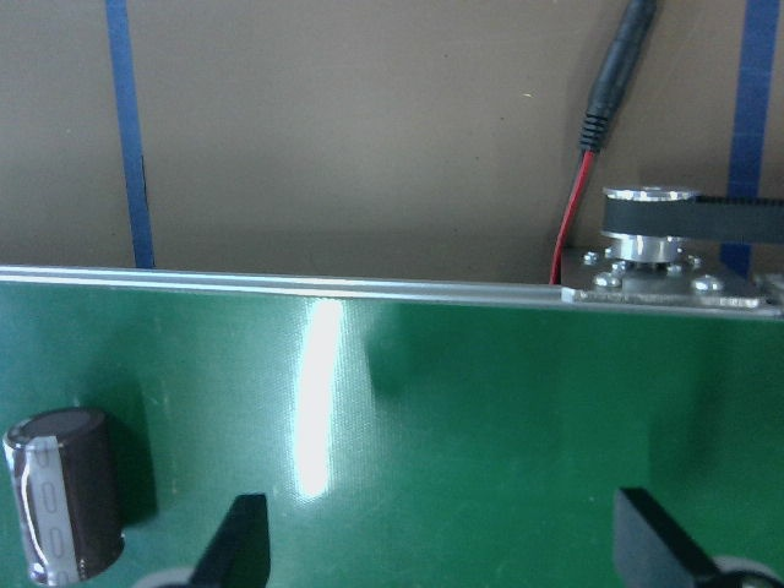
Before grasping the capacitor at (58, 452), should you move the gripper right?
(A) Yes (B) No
B
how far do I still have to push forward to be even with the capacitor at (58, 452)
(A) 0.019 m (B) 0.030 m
A
